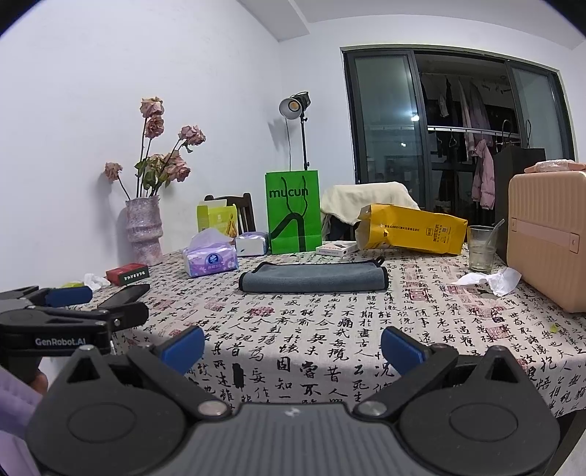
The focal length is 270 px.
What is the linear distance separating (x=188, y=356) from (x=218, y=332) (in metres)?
0.295

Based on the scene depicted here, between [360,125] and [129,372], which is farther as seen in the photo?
[360,125]

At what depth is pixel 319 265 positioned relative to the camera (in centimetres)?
68.2

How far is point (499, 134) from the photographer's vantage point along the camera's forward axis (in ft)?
7.200

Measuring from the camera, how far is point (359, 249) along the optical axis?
0.877 metres

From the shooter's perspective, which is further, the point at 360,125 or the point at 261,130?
the point at 360,125

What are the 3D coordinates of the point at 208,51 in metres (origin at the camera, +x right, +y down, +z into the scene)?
(-0.500, -1.238, 1.169)

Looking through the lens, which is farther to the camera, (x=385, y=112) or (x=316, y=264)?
(x=385, y=112)

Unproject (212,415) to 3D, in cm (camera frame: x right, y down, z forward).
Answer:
(-1.8, 3.4, 5.3)

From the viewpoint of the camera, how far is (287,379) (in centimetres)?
31.6

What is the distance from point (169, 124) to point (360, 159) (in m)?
1.702

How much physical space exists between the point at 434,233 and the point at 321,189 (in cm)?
162.6

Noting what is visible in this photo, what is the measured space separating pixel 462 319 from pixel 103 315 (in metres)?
0.441

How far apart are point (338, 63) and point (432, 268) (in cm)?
228.5

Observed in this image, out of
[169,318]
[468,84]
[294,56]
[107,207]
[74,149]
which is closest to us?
[169,318]

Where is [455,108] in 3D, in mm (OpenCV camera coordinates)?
(2085, -2002, 2640)

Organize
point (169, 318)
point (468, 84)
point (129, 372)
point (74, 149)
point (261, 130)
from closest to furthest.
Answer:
point (129, 372) → point (169, 318) → point (74, 149) → point (261, 130) → point (468, 84)

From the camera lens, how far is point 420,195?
2.187 m

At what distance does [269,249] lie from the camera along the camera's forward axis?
37.85 inches

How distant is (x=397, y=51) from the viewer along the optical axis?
5.915 feet

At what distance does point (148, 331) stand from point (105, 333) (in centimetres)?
29.6

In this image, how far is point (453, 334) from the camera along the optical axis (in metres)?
0.316

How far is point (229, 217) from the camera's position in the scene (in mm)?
1011
